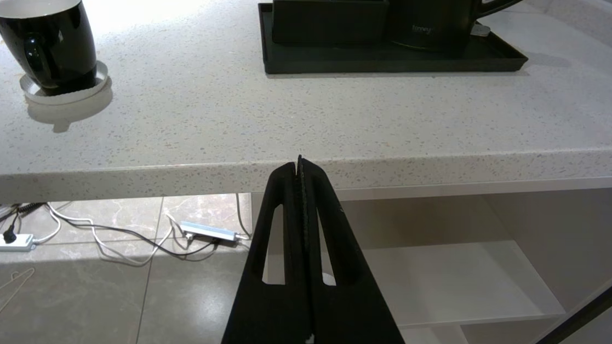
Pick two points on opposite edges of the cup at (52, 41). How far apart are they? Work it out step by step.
Physical size ≈ 8.2 cm
Edges: (11, 52), (90, 32)
Size in the image = √((90 − 11)² + (52 − 32)²) = 81 px
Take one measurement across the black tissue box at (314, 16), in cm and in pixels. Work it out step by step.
Physical size ≈ 15.8 cm
Edges: (273, 16), (385, 16)
Size in the image = 385 − 273 = 112 px
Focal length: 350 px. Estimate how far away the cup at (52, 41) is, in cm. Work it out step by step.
Depth = focal length × physical size / size in the image = 350 × 8.2 / 81 = 35.4 cm
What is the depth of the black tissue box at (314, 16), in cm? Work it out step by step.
Depth = focal length × physical size / size in the image = 350 × 15.8 / 112 = 49.4 cm
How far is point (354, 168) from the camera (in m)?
0.330
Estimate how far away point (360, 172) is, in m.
0.334
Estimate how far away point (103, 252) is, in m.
1.224
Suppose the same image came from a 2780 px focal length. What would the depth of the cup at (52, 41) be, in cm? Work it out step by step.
Depth = focal length × physical size / size in the image = 2780 × 8.2 / 81 = 281.4 cm
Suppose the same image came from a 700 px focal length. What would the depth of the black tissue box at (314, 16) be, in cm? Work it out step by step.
Depth = focal length × physical size / size in the image = 700 × 15.8 / 112 = 98.8 cm
